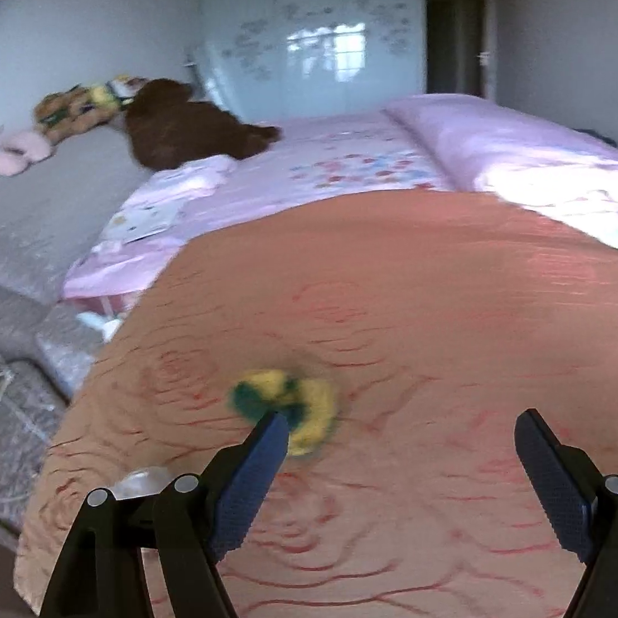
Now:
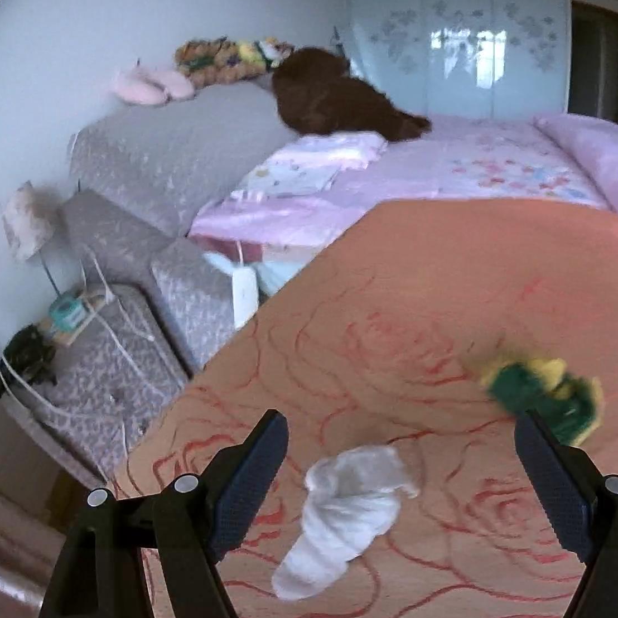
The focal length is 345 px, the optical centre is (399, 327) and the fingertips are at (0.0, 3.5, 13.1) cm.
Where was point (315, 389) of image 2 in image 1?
[123, 429]
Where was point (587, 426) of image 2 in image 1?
[297, 428]
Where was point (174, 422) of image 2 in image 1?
[45, 477]
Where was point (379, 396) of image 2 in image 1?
[162, 426]
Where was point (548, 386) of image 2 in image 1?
[266, 395]
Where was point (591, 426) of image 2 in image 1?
[303, 427]
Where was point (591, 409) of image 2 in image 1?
[306, 411]
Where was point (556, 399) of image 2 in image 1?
[283, 405]
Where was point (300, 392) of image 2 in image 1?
[113, 434]
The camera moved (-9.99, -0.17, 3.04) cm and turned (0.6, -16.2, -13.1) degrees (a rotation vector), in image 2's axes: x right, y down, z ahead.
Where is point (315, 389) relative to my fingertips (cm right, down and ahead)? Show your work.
In image 1: (123, 429)
Lens distortion: too large to triangulate
Estimated depth ≈ 19.3 cm
Right of the camera ≈ -4.8 cm
Down from the camera ≈ 3.6 cm
From the fingertips = (right, down, depth) - fingertips = (-4.8, 3.6, 19.3) - (0.0, 3.5, 13.1) = (-4.8, 0.1, 6.2) cm
Between the fingers? no
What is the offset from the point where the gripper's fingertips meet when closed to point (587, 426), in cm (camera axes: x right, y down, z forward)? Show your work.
In image 1: (297, 428)
Lens distortion: too large to triangulate
Estimated depth ≈ 13.8 cm
Right of the camera ≈ 8.7 cm
Down from the camera ≈ 4.6 cm
From the fingertips = (right, down, depth) - fingertips = (8.7, 4.6, 13.8) - (0.0, 3.5, 13.1) = (8.7, 1.1, 0.7) cm
Between the fingers? no
